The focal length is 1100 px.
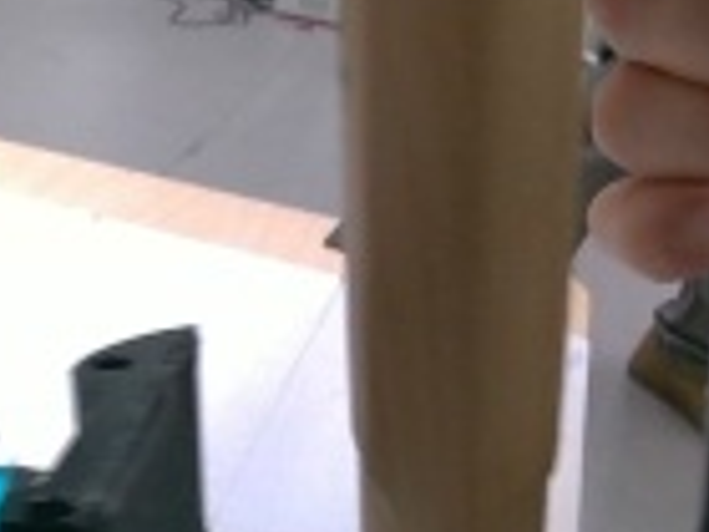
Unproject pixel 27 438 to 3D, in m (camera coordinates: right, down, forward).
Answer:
(-0.117, 0.062, 0.389)

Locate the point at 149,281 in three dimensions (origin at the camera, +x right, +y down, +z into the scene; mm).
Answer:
(-94, 8, 505)

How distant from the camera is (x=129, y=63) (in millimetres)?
2819

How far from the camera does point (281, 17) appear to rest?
343.9cm

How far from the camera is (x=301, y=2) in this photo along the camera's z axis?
3493 mm

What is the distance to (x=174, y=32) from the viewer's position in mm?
3118

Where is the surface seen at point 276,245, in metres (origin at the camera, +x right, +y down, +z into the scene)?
(-0.041, -0.010, 0.582)

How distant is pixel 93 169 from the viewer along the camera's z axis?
626 mm

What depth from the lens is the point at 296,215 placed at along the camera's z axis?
0.627m

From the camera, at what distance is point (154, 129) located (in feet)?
8.050

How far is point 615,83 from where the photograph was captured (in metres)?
0.194

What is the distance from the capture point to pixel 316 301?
1.691ft
